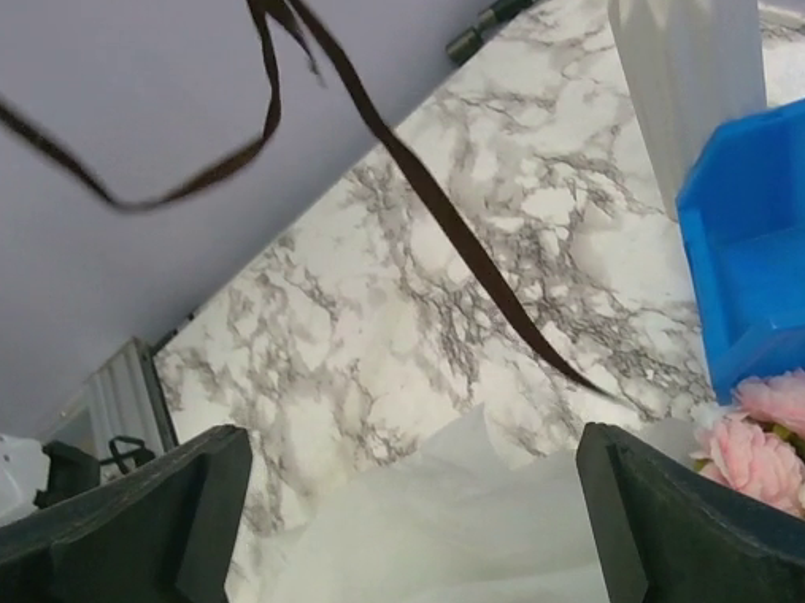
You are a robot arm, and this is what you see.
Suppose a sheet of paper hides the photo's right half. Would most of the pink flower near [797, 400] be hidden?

Yes.

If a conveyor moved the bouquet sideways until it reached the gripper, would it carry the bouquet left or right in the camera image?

Left.

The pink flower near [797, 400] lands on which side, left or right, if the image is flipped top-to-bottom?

Right.

